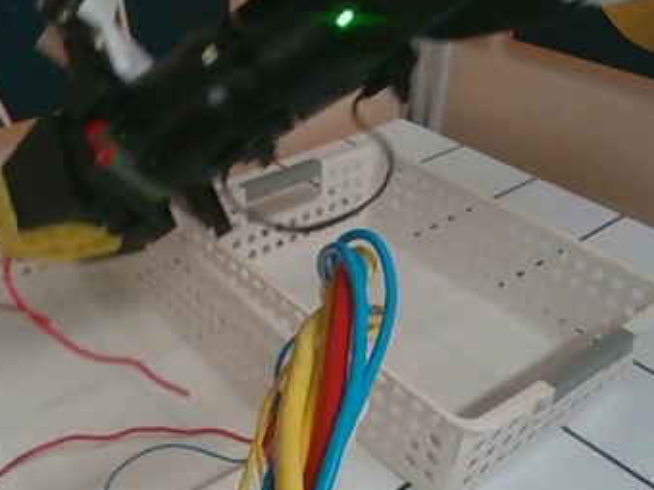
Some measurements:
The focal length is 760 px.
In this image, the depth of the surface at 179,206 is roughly 34.9 cm.
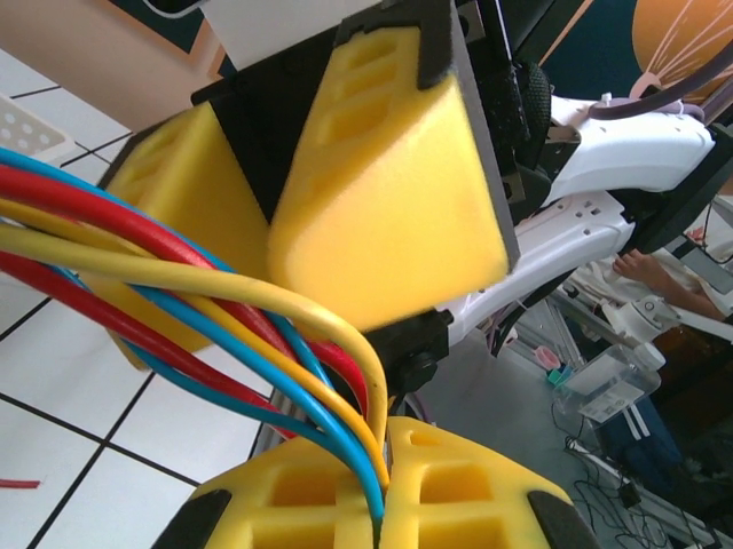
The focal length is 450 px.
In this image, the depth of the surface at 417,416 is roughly 50.9 cm.
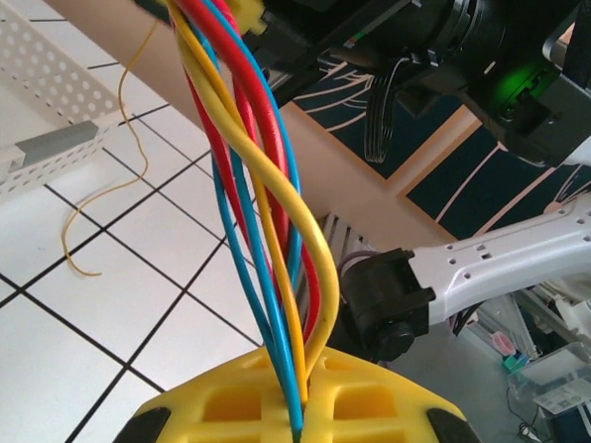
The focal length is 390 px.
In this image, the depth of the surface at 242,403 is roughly 7.2 cm.
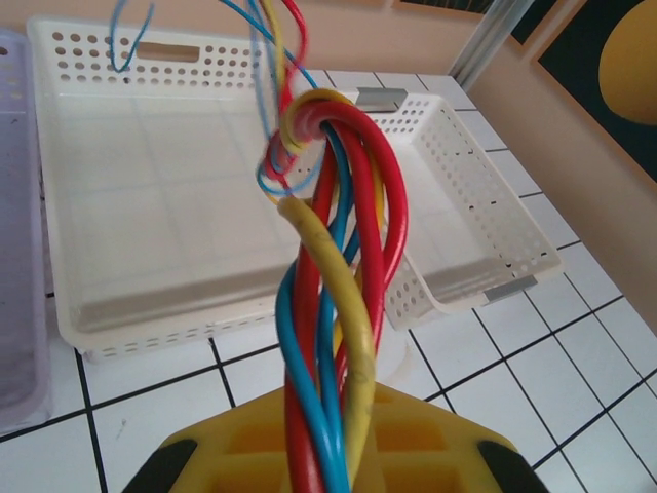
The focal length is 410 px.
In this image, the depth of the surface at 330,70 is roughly 66.4 cm.
